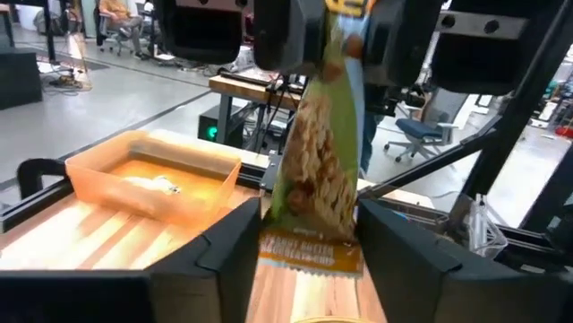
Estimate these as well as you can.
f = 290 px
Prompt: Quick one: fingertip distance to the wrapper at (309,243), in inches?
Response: 0.5 in

